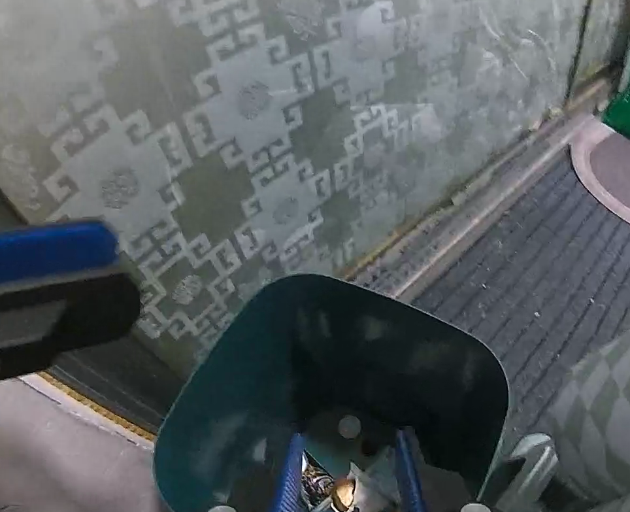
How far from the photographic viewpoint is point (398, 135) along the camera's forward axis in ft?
1.343

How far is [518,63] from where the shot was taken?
0.492 metres

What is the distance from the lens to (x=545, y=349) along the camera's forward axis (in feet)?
1.772

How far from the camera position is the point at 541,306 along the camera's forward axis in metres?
0.588

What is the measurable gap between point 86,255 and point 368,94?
1.010 ft

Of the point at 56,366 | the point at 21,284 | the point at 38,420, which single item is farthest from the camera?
the point at 56,366

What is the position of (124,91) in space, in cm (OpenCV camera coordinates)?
(-11.2, -10.2, 20.5)

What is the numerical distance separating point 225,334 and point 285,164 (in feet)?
0.482

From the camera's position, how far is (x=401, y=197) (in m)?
0.490

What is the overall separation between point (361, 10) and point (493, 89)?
295 millimetres

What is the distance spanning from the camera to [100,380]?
0.910ft

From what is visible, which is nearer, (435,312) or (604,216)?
(435,312)

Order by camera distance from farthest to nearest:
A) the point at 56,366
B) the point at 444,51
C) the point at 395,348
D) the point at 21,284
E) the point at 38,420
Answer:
the point at 444,51 → the point at 395,348 → the point at 56,366 → the point at 38,420 → the point at 21,284

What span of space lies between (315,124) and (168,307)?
19.5 cm

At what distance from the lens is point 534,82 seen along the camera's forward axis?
56.7 centimetres

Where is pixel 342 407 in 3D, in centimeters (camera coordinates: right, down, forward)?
(3.5, 20.3, 51.2)

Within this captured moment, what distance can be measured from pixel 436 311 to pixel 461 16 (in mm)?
438

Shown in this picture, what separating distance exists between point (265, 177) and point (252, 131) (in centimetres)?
4.5

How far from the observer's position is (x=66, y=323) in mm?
71

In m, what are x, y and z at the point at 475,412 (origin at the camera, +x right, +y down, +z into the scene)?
(0.132, 0.125, 0.291)

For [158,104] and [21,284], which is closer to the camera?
[21,284]

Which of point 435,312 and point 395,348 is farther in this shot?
point 435,312

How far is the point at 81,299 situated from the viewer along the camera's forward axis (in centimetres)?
7.4
